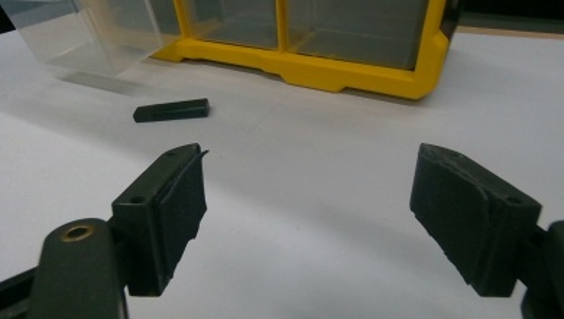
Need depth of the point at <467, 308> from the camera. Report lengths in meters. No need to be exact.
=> Looks like 0.13 m.
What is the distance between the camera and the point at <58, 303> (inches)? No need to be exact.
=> Looks like 2 in.
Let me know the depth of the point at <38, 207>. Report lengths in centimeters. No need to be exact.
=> Roughly 19 cm from the viewpoint.
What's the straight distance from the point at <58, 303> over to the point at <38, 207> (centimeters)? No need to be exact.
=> Somewhere around 18 cm.
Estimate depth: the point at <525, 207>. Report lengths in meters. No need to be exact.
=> It's roughly 0.07 m from the lens.
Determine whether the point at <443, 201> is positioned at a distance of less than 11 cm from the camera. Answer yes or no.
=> yes
